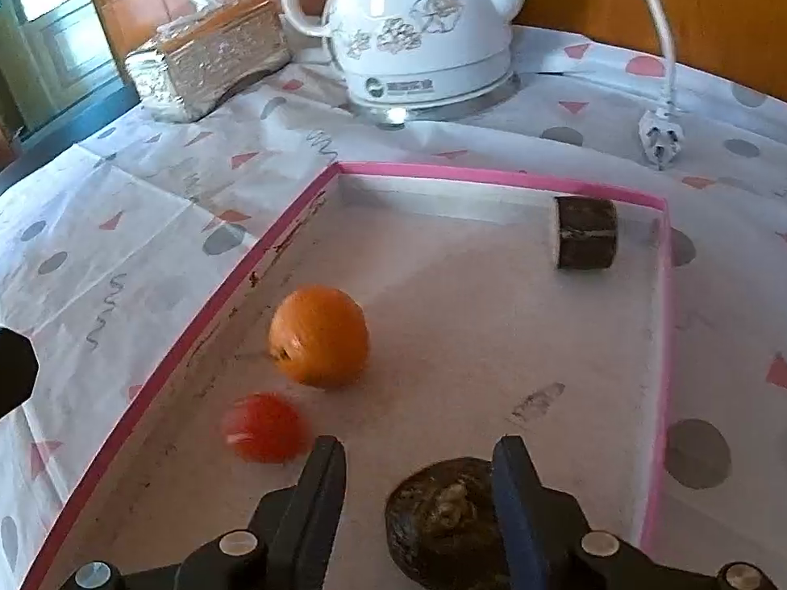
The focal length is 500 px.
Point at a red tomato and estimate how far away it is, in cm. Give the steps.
Location: (264, 429)
Endpoints: (265, 392), (265, 462)
Size in pixels = 462 - 392 = 70 px
True size ≈ 2.6 cm
Depth = focal length * true size / size in pixels = 500 * 2.6 / 70 = 18.6 cm
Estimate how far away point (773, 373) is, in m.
0.17
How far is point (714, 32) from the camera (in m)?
0.31
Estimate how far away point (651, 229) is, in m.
0.22
